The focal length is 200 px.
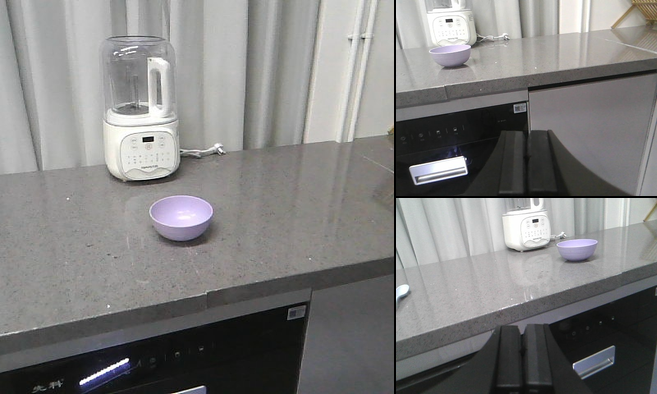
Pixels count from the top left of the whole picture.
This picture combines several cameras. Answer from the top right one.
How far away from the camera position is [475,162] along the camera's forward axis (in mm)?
671

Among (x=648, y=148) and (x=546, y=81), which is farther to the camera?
(x=648, y=148)

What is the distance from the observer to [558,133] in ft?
2.28

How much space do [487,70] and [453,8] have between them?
47.9cm

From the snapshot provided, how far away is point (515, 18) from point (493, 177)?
1.15 metres

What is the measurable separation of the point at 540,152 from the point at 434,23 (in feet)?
3.12

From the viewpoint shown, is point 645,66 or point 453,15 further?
point 453,15

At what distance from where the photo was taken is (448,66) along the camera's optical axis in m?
0.68

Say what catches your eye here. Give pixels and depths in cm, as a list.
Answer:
- silver handle [438,170]: 65.3 cm
- plain grey cabinet door [587,123]: 71.3 cm

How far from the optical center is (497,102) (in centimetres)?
61.0

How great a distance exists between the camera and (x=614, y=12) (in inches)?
49.32

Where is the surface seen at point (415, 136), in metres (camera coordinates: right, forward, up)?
(-0.326, 0.595, -0.132)

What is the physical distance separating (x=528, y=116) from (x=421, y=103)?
30.9 centimetres

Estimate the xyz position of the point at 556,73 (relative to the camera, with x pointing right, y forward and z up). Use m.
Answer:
(0.088, 0.607, 0.054)

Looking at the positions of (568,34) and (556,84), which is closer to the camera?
(556,84)

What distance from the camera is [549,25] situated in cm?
120.9

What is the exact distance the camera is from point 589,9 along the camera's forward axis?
1.19 metres

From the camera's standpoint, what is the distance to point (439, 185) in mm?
675
